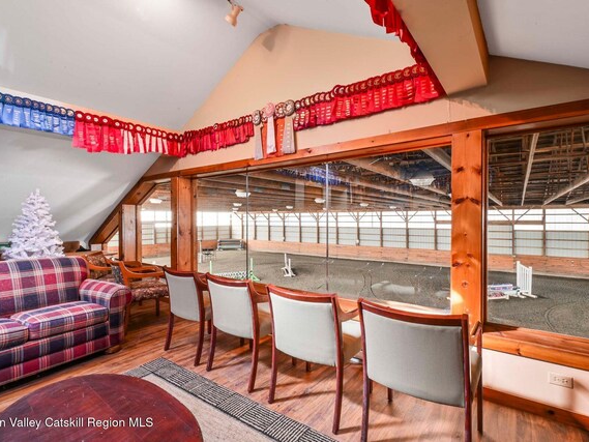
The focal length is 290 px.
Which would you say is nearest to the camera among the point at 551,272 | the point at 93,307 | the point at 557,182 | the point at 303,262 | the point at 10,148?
the point at 93,307

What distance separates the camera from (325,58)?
2.77 metres

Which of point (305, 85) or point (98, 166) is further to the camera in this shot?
point (98, 166)

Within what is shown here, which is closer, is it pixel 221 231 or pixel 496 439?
pixel 496 439

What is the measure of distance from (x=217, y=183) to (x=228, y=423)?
150 inches

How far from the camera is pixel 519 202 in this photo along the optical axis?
6.24 metres

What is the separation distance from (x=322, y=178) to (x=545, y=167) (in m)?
3.10

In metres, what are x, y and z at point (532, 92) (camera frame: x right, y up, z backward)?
(1.53, 0.82, -1.85)

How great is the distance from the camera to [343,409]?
78.4 inches

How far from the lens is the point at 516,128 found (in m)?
2.01

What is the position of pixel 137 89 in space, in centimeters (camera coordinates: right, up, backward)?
(-181, 152, -331)

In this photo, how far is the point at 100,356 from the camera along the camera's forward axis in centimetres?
272

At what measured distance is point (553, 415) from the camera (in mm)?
1871

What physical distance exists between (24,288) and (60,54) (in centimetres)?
221

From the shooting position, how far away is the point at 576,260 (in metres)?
7.75

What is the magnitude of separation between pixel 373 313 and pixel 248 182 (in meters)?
3.29

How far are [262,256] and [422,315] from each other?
12.1 m

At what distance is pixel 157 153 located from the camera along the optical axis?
440 cm

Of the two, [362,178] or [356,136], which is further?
[362,178]

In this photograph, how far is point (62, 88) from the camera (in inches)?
116

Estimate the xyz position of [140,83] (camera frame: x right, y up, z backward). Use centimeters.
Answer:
(-175, 157, -326)

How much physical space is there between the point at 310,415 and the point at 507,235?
7808 millimetres

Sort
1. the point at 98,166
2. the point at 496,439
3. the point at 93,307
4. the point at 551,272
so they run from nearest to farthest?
the point at 496,439, the point at 93,307, the point at 98,166, the point at 551,272
